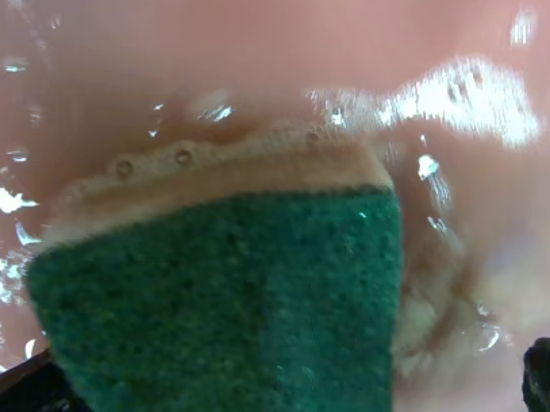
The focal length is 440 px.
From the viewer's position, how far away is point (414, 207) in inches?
3.71

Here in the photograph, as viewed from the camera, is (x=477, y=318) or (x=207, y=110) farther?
(x=477, y=318)

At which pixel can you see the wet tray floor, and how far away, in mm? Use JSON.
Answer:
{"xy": [283, 39], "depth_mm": 80}

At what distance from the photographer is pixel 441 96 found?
8.7 cm

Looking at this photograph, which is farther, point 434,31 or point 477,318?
point 477,318

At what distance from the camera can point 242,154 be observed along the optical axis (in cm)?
8.4

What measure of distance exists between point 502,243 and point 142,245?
0.080 meters

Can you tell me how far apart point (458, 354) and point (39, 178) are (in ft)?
0.339

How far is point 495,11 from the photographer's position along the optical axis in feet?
0.269

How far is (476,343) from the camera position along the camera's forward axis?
10.9cm

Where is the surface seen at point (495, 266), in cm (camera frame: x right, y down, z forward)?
(5.4, 1.5, 10.2)

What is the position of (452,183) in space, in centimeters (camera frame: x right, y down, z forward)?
(3.9, -0.5, 9.3)

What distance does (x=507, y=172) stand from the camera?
94mm

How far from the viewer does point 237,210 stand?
2.81 inches

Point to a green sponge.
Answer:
(229,311)

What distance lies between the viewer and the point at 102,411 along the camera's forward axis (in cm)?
7.8

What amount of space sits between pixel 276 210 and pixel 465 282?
0.191 ft

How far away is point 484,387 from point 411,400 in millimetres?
21
